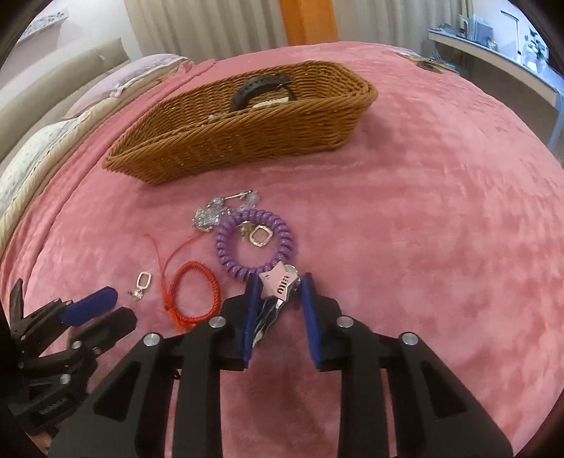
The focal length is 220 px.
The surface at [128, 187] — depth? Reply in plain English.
Roughly 9.3 in.
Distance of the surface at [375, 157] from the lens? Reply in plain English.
Depth: 7.0 in.
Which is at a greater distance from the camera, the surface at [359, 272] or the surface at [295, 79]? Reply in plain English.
The surface at [295, 79].
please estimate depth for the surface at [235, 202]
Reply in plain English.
Around 6.7 in.
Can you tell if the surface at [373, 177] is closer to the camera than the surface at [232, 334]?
no
